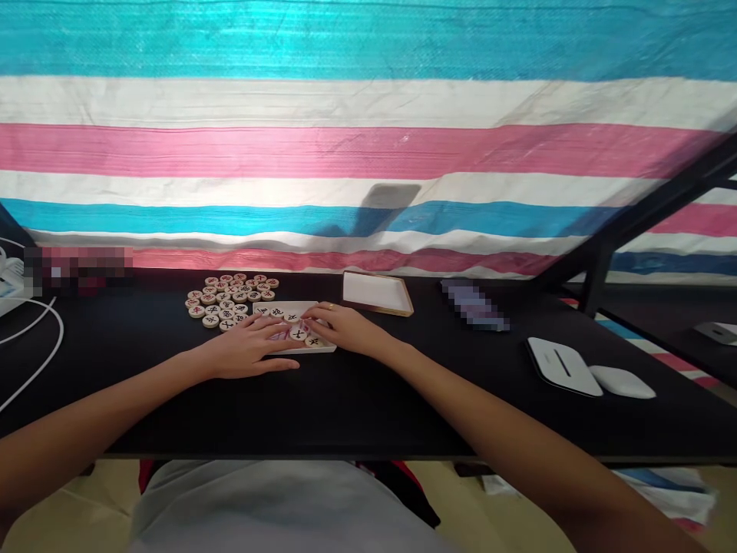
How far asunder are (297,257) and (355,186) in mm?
198

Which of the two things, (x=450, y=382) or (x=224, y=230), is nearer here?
(x=450, y=382)

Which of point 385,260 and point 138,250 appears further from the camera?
point 385,260

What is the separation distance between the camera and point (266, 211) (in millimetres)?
366

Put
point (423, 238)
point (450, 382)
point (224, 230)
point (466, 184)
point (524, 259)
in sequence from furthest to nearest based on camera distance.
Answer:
point (524, 259) > point (423, 238) > point (466, 184) > point (224, 230) > point (450, 382)

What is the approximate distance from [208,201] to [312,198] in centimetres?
15.7

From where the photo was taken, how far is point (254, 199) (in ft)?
1.089

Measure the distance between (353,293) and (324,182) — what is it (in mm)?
262

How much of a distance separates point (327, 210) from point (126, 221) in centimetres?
34.7

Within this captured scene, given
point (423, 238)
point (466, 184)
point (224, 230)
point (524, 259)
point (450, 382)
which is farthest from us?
point (524, 259)

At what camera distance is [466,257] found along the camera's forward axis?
63.8cm

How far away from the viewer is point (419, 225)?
513mm

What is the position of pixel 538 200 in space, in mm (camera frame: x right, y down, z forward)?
(250, -161, 538)

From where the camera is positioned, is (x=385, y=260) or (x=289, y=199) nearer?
(x=289, y=199)

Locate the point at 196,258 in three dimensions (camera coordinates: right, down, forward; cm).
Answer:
(-33.6, -5.1, 41.9)

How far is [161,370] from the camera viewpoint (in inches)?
8.35

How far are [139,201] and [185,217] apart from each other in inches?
2.87

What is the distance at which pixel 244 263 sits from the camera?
0.476 m

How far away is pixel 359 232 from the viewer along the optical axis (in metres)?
0.456

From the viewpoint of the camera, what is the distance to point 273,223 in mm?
391

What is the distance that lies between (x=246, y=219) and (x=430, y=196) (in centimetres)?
30.1

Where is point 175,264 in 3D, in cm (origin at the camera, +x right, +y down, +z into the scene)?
(-40.2, -3.7, 42.8)

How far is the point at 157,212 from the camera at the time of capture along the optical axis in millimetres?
305
